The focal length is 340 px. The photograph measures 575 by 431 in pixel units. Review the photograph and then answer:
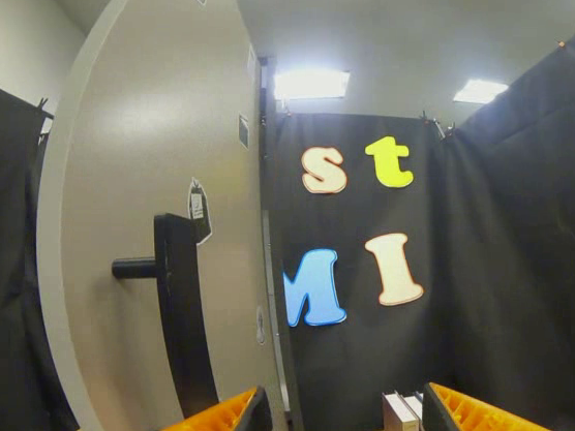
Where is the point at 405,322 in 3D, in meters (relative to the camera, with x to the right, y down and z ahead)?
(0.391, 0.410, 0.989)

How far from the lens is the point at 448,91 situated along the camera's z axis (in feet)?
8.496

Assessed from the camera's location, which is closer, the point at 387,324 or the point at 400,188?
the point at 387,324

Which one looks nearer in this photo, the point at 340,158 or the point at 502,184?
the point at 502,184

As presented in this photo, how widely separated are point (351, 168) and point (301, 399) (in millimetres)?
970

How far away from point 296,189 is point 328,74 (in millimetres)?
1826

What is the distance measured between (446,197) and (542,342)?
0.711 meters

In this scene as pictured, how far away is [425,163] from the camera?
126.7 centimetres

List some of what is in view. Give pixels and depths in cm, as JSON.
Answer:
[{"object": "white ceiling", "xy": [463, 7], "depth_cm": 162.4}]

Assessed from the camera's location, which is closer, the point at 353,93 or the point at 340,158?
the point at 340,158

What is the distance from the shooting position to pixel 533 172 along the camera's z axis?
0.762 meters

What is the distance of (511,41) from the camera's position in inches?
70.77

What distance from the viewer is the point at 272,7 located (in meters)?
1.866

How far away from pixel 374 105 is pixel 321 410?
2.909 metres

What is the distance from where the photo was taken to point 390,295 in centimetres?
103.6

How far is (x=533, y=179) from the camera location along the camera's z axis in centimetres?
76.0

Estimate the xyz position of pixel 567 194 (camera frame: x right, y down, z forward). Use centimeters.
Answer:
(72.7, -8.3, 62.9)

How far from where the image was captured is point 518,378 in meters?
0.664
